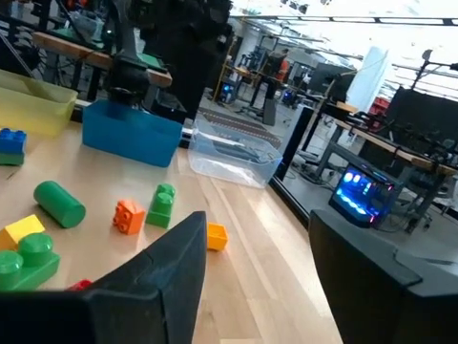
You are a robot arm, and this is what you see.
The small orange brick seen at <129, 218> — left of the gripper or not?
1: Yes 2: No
1: Yes
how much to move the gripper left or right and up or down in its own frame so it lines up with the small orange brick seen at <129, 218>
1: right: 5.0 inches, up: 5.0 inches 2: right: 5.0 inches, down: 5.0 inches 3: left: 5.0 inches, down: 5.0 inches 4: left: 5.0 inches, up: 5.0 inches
3: left: 5.0 inches, down: 5.0 inches
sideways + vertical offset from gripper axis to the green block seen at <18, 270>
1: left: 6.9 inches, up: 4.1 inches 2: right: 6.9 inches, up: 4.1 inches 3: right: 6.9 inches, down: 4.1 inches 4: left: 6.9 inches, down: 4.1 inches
4: left: 6.9 inches, down: 4.1 inches
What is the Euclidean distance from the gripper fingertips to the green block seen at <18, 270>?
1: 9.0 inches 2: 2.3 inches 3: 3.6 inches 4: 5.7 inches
1: 9.0 inches
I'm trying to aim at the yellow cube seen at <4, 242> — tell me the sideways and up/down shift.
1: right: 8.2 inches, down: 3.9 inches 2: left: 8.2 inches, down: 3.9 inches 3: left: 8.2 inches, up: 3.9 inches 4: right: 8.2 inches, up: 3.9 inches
2: left: 8.2 inches, down: 3.9 inches
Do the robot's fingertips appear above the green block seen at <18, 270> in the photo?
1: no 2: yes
2: yes
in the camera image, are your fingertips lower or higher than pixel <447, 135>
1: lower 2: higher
1: lower
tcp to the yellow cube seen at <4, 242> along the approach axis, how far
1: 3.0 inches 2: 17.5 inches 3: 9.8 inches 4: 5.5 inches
4: 5.5 inches
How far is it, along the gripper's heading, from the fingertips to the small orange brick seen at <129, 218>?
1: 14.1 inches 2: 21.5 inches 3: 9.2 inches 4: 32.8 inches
3: 9.2 inches
